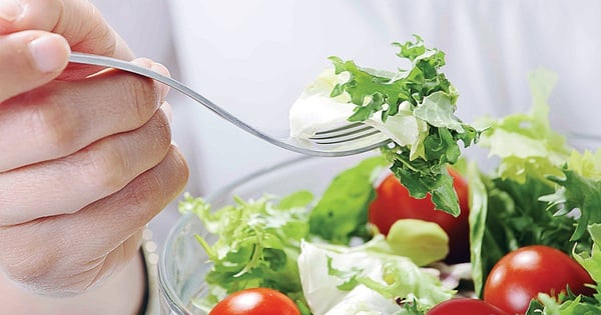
Estimate depth: the fork handle at column 159, row 78.
A. 10.6 centimeters B. 50.4 centimeters C. 17.9 centimeters D. 30.0 centimeters
B

Range to the fork tines at column 344, row 134?
A. 31.2 centimeters B. 57.5 centimeters
B

What's the distance from my viewpoint to point column 52, row 175?
A. 51.9 centimeters B. 80.2 centimeters
A

Based on this photo, what's the distance between the fork tines at column 344, row 134 and point column 52, row 175?
A. 27.6 centimeters B. 12.7 centimeters C. 18.7 centimeters D. 8.6 centimeters
B

How far into the scene is the silver fork at column 313, row 145, counting from the camera?
A. 13.8 centimeters B. 28.1 centimeters C. 57.3 centimeters
C

What's the range from the camera to point column 442, row 124?
A. 53.9 centimeters B. 31.8 centimeters
A

How far does the camera sit from the lettuce on fork at column 395, row 116?
A. 55.9 centimeters B. 118.3 centimeters C. 250.4 centimeters D. 529.7 centimeters
A

